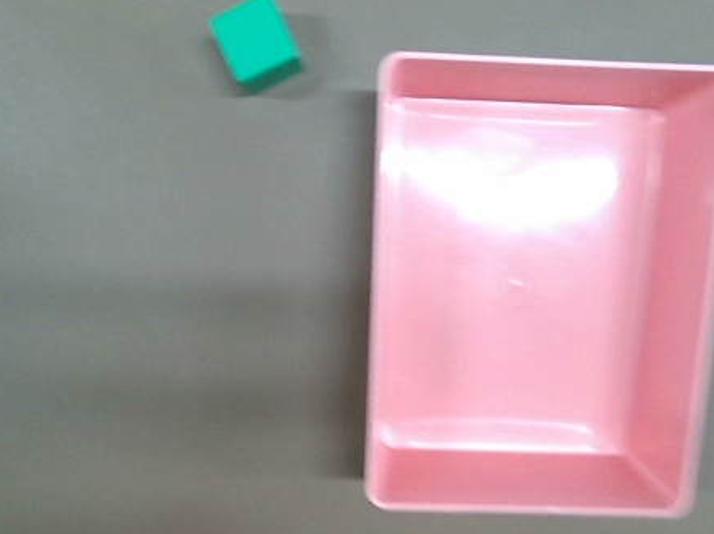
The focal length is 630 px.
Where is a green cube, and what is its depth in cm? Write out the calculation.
Position in the image: (251, 31)
Endpoints: (226, 59), (286, 28)
Span in pixels = √((286 - 226)² + (59 - 28)²) = 68 px
Real span ≈ 5.0 cm
Depth = focal length × real span / span in pixels = 630 × 5.0 / 68 = 46.3 cm
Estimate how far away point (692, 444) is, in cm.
46.5
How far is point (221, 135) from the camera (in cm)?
51.0
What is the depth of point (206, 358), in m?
0.546
